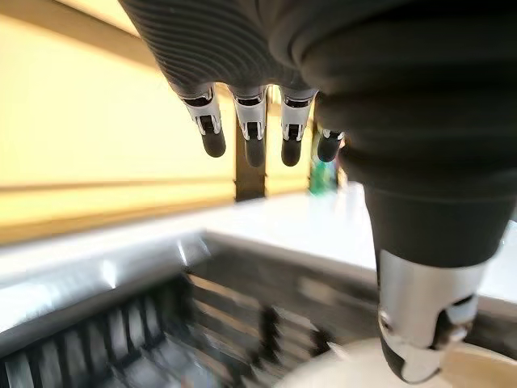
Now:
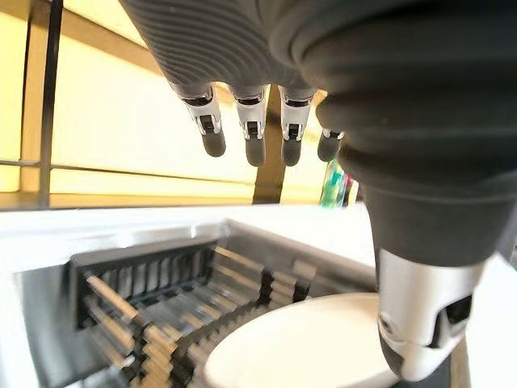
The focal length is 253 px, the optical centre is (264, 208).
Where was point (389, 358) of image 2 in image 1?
on the gripper
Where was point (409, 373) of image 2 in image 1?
on the gripper
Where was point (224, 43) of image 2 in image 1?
on the gripper
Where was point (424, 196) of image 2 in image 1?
on the gripper
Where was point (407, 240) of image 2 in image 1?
on the gripper
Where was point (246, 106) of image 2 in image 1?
on the gripper
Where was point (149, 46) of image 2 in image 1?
on the gripper
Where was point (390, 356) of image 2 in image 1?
on the gripper
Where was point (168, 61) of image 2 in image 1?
on the gripper
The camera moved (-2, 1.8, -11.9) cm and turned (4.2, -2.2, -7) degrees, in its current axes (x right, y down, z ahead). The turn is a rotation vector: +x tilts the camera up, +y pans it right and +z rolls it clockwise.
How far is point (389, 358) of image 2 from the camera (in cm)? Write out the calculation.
In image 1: it moves with the camera, so can't triangulate
Depth by eye ≈ 8.9 cm
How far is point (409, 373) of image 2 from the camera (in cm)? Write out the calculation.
In image 1: it moves with the camera, so can't triangulate
Depth by eye ≈ 8.4 cm
